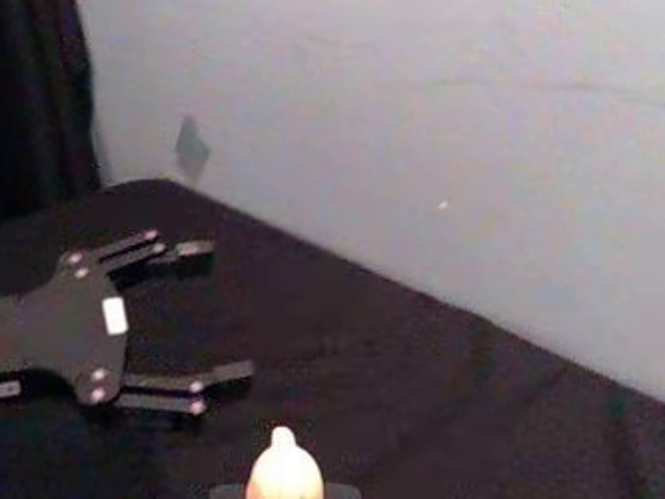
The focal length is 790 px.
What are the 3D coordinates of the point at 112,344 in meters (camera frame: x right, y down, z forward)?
(-0.096, 0.042, 0.337)

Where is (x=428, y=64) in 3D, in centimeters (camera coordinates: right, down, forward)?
(6.3, -12.3, 53.5)

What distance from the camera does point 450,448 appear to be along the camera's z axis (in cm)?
45.3

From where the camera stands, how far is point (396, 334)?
0.56m

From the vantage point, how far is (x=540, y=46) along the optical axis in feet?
1.54

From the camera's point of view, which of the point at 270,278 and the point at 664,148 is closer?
the point at 664,148

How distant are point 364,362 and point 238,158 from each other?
0.29 meters

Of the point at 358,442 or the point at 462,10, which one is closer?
the point at 358,442

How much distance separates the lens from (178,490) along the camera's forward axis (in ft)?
1.41

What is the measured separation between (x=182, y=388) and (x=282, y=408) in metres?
0.17

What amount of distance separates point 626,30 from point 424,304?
240 mm

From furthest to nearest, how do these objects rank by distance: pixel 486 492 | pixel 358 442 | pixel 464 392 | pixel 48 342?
pixel 464 392
pixel 358 442
pixel 486 492
pixel 48 342

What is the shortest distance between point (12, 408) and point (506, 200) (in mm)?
353

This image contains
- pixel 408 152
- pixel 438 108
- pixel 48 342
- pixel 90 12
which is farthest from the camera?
pixel 90 12

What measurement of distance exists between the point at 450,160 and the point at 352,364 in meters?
0.15

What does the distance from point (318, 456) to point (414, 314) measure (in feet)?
0.53

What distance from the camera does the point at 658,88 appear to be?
42.7 centimetres

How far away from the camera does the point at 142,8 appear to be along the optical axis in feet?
2.56

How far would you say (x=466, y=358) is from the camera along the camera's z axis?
526 mm

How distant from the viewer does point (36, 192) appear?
3.056 feet

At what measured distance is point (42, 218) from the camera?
787mm

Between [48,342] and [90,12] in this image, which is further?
[90,12]

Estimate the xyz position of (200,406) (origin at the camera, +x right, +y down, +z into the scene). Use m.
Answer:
(-0.056, 0.066, 0.328)
